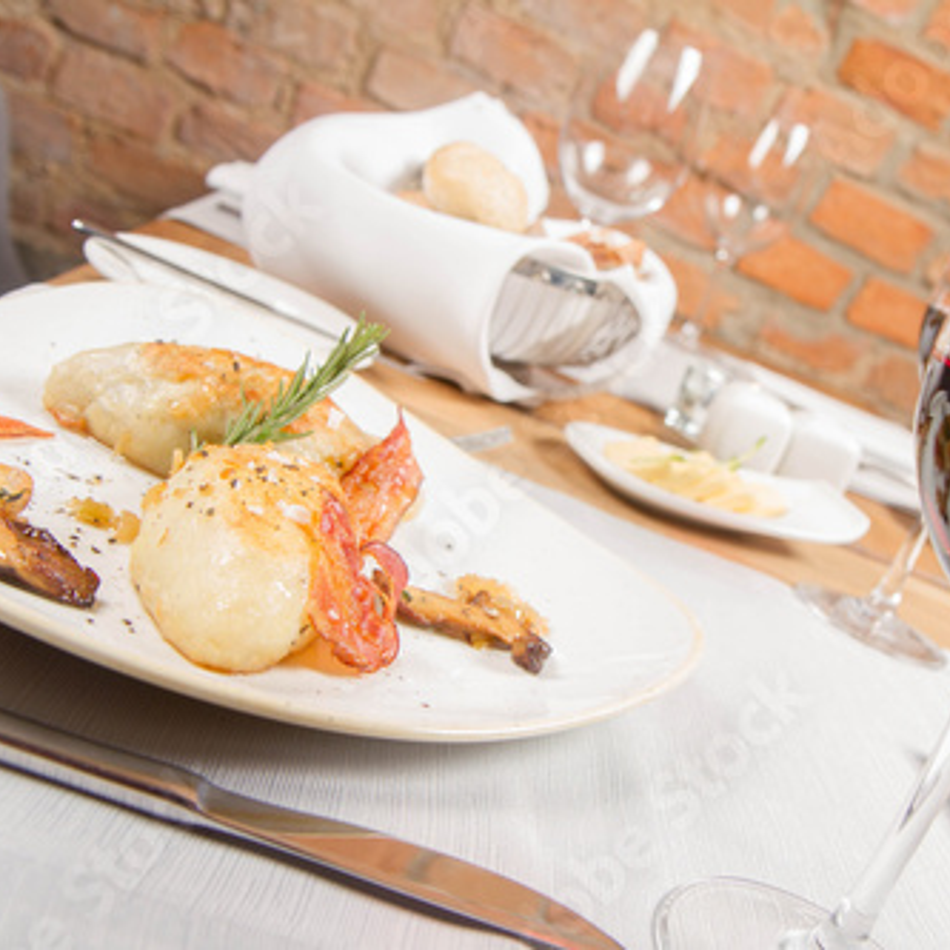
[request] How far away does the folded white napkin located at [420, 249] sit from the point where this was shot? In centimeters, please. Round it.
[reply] 74 centimeters
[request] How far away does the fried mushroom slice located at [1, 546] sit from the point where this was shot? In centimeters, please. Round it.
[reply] 42 centimeters
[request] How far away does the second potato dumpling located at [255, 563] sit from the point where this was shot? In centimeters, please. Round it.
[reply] 45 centimeters
